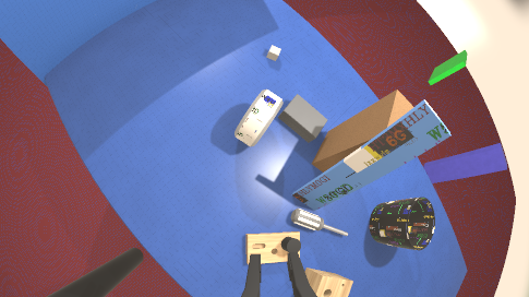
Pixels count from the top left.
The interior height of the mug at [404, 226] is 9.8 centimeters.
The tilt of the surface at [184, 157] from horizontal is 0°.
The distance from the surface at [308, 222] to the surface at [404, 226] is 16.3 centimeters.
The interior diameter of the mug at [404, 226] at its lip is 9.0 centimeters.
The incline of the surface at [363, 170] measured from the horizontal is 71°.
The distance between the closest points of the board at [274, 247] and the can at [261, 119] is 13.0 centimeters.
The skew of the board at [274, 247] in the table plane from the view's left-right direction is 1°.
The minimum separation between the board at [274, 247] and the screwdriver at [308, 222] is 1.0 centimeters.
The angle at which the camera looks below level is 68°.
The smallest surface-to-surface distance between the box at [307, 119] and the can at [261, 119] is 1.1 centimeters.
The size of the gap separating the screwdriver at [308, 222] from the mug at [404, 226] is 6.3 centimeters.
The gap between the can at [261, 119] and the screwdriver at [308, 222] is 11.9 centimeters.
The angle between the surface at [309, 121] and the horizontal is 1°.
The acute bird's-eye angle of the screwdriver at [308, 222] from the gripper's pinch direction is 22°.
